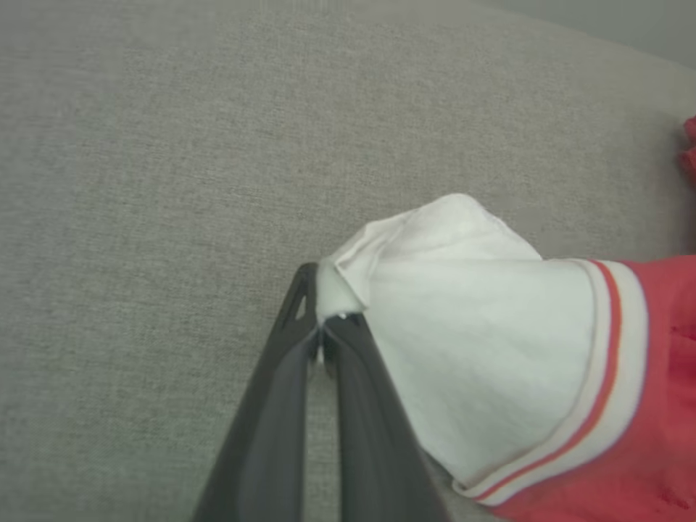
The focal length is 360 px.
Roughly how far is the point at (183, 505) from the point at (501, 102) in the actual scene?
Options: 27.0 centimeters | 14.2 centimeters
27.0 centimeters

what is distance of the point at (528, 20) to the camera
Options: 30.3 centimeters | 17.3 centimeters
30.3 centimeters

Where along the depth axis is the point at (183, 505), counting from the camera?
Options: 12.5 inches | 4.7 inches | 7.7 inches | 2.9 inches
4.7 inches

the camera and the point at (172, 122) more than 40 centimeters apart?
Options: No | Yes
No

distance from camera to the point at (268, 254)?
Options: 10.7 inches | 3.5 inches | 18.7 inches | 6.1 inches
6.1 inches

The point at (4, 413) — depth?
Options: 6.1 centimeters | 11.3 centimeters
11.3 centimeters

